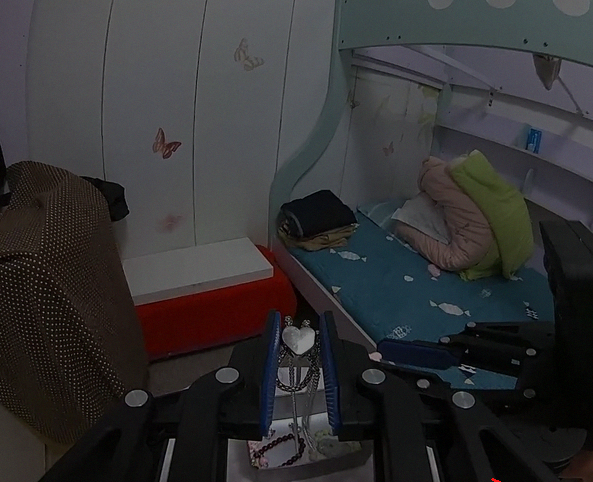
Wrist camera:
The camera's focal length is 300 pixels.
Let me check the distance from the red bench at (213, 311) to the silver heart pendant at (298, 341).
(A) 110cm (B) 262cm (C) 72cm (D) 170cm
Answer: A
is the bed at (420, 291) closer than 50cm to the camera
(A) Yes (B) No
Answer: B
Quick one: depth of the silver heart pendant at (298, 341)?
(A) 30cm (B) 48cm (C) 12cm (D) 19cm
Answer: C
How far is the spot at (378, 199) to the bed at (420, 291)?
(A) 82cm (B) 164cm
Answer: A
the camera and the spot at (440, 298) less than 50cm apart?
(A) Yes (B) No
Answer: B
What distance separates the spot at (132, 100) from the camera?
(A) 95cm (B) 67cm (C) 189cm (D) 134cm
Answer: A
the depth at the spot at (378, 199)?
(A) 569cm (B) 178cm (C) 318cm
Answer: B
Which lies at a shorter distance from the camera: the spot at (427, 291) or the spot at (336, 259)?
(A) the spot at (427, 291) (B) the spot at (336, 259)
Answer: A
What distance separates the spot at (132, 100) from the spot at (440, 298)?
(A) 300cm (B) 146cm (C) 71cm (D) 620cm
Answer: B
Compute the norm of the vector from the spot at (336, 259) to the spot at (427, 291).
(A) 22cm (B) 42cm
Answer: B
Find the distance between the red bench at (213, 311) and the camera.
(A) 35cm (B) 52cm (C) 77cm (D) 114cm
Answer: D
